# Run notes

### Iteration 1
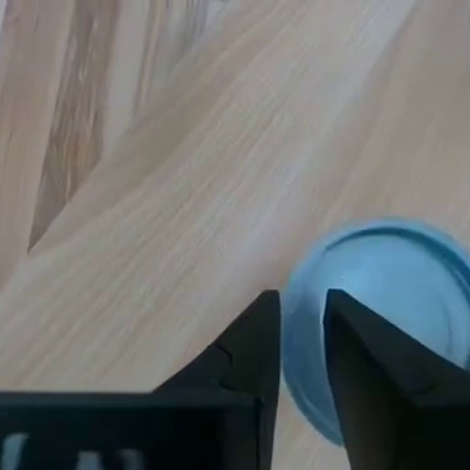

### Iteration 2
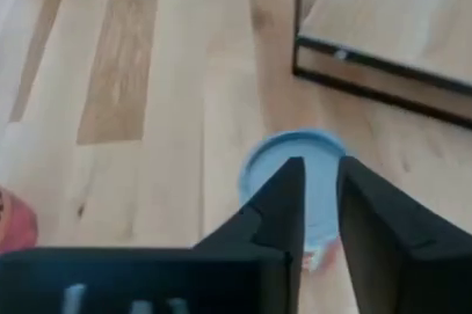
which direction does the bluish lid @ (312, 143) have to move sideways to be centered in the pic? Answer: Left.
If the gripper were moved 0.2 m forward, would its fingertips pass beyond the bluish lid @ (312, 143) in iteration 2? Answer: Yes.
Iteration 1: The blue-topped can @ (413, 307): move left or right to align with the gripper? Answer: Left.
